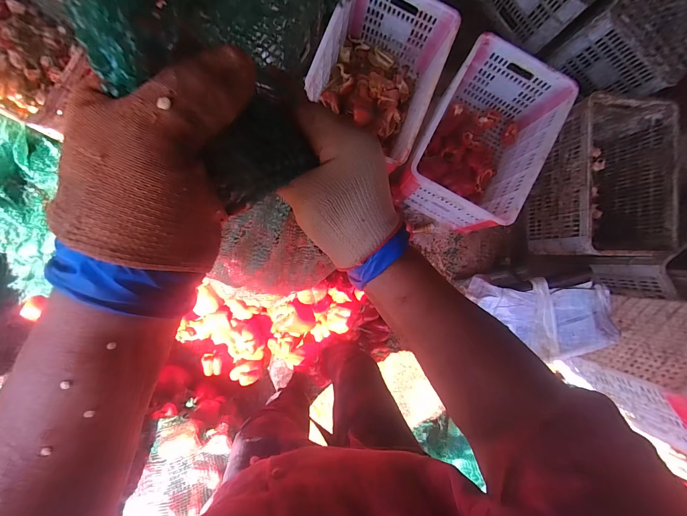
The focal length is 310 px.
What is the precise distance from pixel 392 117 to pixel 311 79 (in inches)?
14.42

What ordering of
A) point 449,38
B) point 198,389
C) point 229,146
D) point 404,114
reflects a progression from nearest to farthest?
point 229,146, point 449,38, point 198,389, point 404,114

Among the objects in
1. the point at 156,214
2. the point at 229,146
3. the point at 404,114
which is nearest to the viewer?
the point at 156,214

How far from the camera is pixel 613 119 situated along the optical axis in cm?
116.6

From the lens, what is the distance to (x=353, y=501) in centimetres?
21.7

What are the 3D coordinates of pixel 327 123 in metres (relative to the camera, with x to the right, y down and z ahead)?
(-0.010, -0.085, 0.196)

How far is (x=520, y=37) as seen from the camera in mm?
1211

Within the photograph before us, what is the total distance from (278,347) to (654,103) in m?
1.52

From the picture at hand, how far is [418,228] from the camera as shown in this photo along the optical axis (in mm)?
1192

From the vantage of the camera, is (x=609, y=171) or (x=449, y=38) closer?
(x=449, y=38)

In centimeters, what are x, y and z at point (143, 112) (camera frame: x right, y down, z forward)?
(-7.5, -5.4, 11.6)

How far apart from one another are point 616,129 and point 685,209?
374 mm

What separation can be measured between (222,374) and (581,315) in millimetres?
1210

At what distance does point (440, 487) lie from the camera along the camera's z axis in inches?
8.29

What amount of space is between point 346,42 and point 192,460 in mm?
1468

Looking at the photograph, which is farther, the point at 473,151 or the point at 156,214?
the point at 473,151

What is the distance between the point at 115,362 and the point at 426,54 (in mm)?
1330

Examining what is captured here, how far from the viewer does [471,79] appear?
3.702ft

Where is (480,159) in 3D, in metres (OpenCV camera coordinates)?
(0.500, -0.361, 1.133)

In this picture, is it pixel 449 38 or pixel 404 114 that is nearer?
pixel 449 38

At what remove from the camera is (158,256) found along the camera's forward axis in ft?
0.44

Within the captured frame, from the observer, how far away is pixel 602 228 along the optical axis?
1.25 m

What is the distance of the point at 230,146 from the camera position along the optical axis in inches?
5.90
